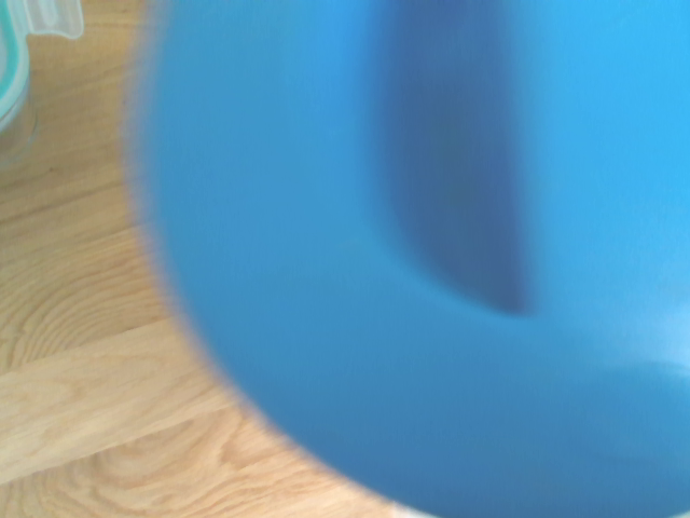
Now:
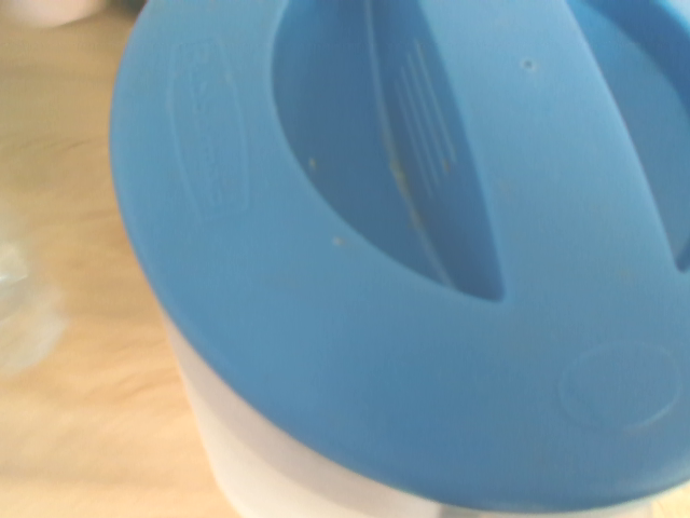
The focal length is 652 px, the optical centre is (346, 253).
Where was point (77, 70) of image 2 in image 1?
out of view
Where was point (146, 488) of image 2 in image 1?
out of view
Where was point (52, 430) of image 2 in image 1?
out of view
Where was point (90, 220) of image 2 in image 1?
out of view
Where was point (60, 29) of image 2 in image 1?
out of view
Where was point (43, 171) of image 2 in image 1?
out of view
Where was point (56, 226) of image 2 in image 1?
out of view
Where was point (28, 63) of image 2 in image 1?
out of view
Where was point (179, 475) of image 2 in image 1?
out of view
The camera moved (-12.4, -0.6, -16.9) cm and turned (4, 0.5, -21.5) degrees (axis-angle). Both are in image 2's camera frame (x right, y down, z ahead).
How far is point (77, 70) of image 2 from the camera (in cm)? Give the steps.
Same point in image 1: out of view, so can't triangulate
Estimated depth ~ 49.2 cm
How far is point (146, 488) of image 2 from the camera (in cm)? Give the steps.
Same point in image 1: out of view, so can't triangulate
Estimated depth ~ 42.7 cm
